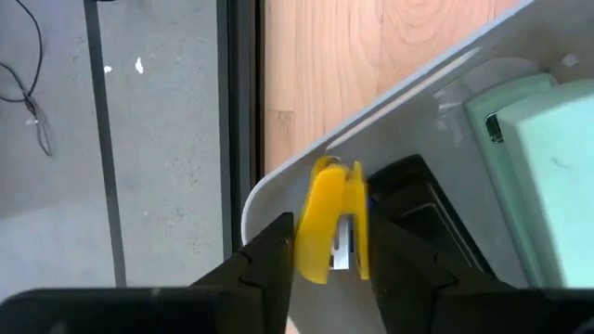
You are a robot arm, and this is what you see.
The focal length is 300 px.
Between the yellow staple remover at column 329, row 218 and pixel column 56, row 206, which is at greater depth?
Pixel column 56, row 206, by depth.
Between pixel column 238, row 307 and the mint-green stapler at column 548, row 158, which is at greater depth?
The mint-green stapler at column 548, row 158, by depth.
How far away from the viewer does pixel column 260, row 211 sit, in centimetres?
It's roughly 10.8 cm from the lens.
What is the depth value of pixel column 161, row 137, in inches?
Pixel column 161, row 137 sits about 34.4 in away.
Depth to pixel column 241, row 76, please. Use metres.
0.164 m from the camera.
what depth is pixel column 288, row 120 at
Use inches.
Close to 6.9 in.
